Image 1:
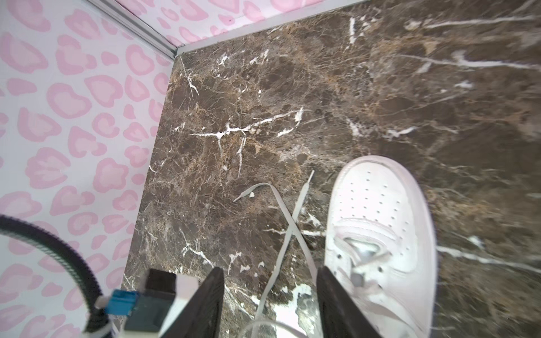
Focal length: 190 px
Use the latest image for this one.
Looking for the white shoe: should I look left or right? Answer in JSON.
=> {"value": "right"}
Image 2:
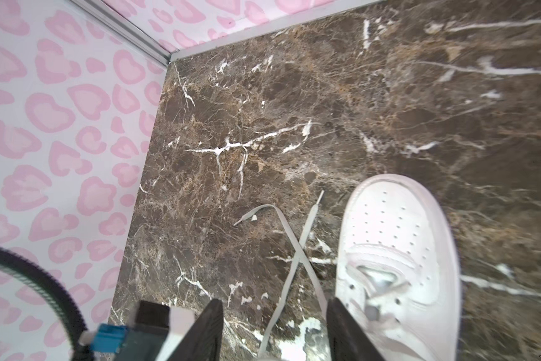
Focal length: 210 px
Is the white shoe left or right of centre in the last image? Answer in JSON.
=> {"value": "right"}
